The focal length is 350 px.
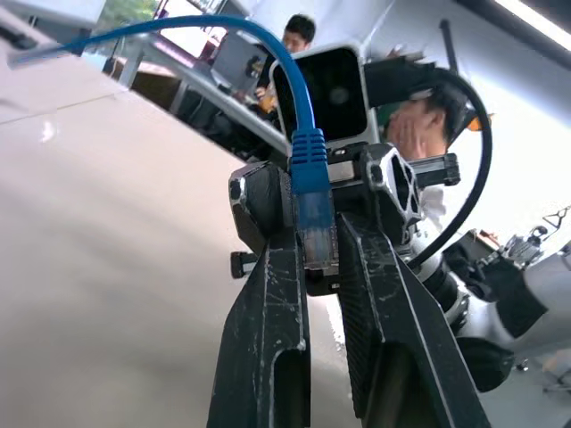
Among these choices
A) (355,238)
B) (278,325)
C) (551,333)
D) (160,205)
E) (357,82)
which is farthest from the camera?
(160,205)

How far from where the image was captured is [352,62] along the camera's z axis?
171mm

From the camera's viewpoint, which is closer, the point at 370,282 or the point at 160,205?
the point at 370,282

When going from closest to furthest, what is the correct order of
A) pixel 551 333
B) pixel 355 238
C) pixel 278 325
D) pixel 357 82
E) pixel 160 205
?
pixel 278 325 → pixel 355 238 → pixel 357 82 → pixel 551 333 → pixel 160 205

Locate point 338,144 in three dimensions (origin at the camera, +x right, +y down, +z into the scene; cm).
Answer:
(2.8, -3.6, 18.3)

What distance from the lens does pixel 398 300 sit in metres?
0.064

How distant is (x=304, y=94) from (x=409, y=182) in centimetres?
5.8

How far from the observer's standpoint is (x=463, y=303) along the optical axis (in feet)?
0.968

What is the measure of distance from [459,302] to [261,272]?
10.80 inches

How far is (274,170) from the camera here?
0.123m

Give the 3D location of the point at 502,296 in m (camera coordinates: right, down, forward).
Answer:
(0.190, 0.072, 0.305)

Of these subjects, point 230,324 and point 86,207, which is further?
point 86,207

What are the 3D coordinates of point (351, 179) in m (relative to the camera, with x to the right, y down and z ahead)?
(0.027, -0.014, 0.145)

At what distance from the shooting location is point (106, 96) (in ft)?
1.728

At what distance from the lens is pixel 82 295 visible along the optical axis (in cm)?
21.8

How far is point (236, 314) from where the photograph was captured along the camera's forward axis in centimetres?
6.5

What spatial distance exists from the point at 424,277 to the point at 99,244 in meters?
0.250

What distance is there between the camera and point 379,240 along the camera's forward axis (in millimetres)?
82

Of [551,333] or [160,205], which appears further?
[160,205]

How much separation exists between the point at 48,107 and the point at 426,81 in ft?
1.337

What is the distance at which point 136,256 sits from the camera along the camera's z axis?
27.6 cm

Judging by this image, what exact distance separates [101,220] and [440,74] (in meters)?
0.264

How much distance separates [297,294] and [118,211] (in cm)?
28.5
